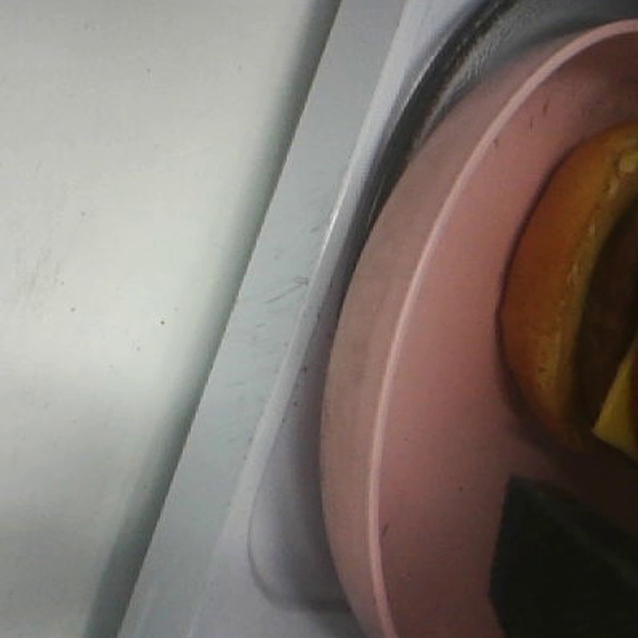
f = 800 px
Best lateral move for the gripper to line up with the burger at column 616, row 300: right.
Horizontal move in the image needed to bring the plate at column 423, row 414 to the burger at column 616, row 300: right.
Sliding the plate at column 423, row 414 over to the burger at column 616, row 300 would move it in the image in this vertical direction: up.
